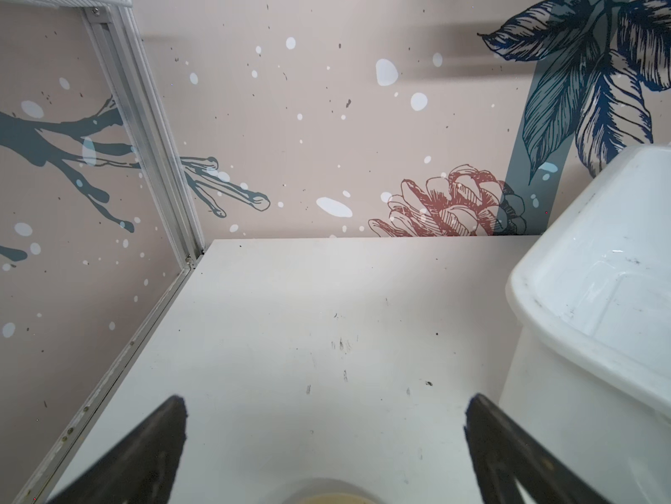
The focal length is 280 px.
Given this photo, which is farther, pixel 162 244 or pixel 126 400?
pixel 162 244

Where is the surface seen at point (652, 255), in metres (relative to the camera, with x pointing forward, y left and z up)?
(0.405, -0.432, -0.005)

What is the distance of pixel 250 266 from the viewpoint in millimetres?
447

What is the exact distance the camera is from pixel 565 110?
1.371 ft

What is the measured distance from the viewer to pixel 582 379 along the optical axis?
6.54 inches

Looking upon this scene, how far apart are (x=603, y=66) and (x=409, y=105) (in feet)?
0.83

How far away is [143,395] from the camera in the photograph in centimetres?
28.4

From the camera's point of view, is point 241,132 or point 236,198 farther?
point 236,198

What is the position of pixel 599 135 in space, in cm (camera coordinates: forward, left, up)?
(43.4, -39.0, 16.1)

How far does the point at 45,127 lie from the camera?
0.28 m

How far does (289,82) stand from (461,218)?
0.35 meters

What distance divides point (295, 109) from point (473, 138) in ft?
0.89

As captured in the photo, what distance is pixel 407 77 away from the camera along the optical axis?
1.299 feet

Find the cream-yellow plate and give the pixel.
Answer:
(334, 500)

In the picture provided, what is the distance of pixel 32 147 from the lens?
27.0 centimetres

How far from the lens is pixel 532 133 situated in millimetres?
434

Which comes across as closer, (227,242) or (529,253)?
(529,253)

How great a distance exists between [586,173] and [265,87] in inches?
20.11
